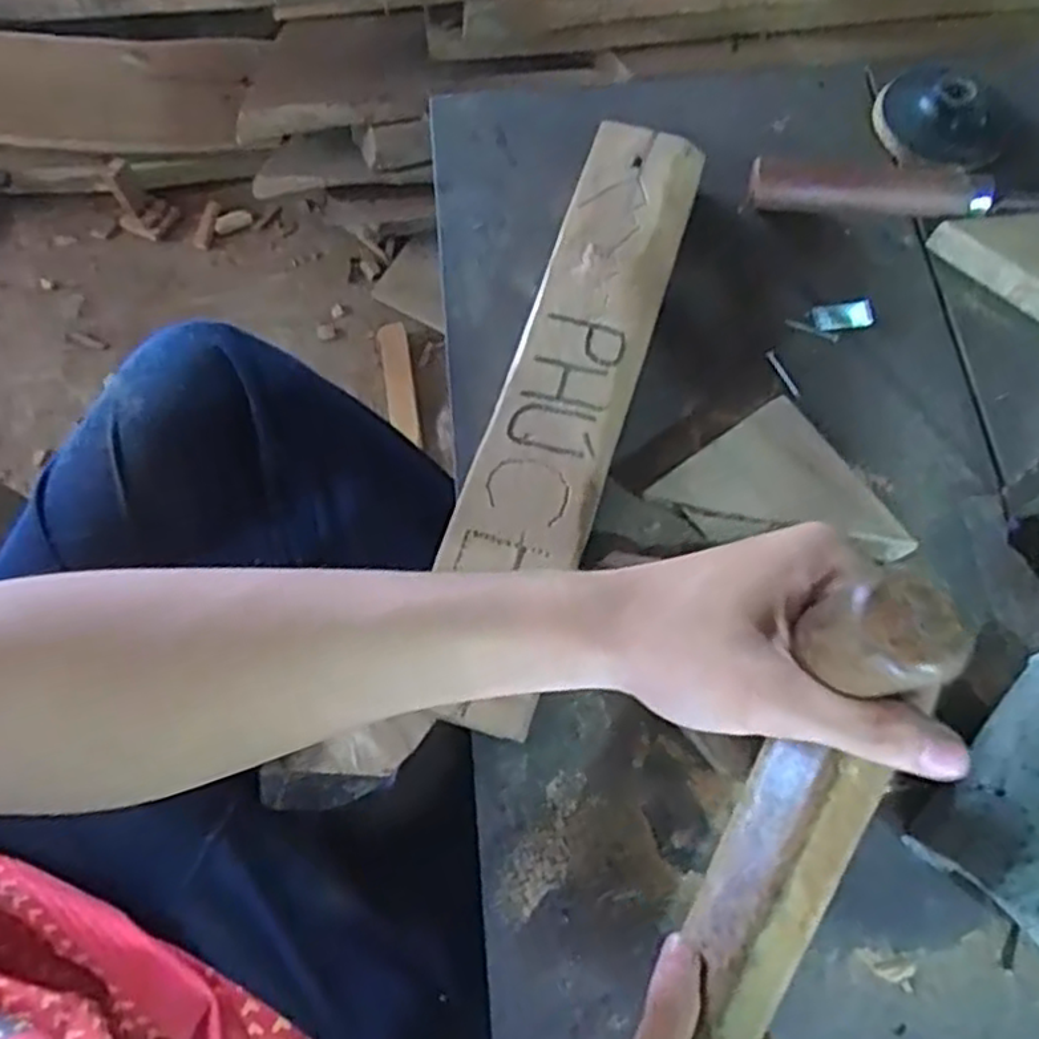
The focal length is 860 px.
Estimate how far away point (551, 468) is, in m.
0.488
